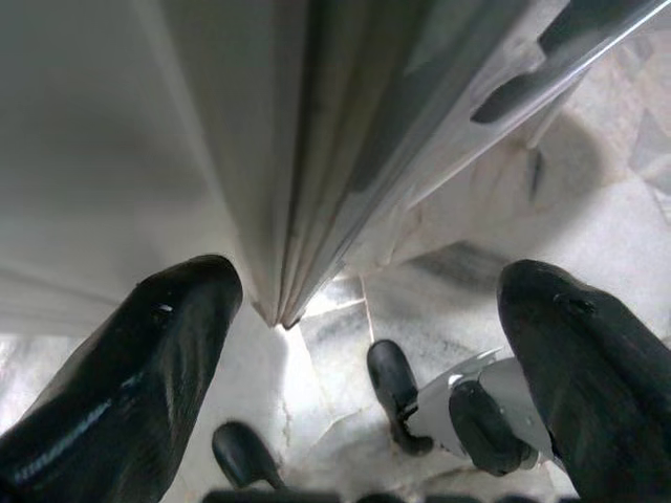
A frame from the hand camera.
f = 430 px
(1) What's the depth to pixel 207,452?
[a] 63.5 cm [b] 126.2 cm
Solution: a
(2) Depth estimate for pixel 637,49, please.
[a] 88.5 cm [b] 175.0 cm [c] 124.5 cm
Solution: a
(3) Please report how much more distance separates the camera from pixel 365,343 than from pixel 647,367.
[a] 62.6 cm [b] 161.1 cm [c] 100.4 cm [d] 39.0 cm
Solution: a
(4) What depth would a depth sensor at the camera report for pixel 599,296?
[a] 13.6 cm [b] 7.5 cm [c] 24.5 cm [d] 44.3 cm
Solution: b
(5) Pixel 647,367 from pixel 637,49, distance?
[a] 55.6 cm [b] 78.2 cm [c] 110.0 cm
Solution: c
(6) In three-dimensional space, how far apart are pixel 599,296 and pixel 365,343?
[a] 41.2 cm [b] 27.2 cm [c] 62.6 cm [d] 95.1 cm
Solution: c
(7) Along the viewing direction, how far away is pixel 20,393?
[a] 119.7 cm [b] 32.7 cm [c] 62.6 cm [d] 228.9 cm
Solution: c
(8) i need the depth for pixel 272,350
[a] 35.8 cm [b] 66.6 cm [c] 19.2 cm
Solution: b
